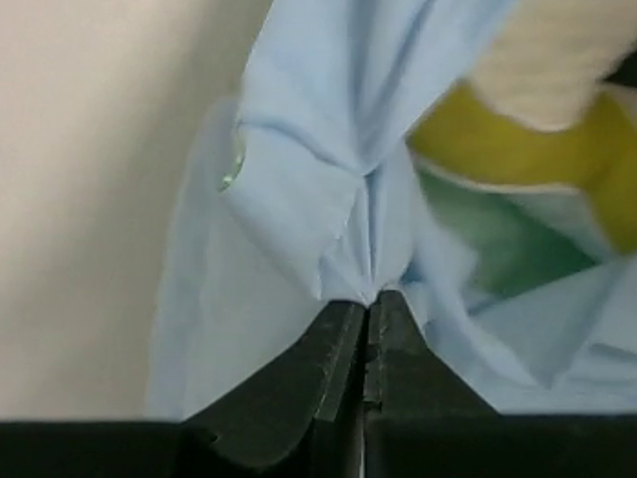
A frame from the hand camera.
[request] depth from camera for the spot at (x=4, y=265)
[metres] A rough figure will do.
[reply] The spot at (x=4, y=265) sits about 0.31 metres away.
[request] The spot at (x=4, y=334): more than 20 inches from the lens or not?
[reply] No
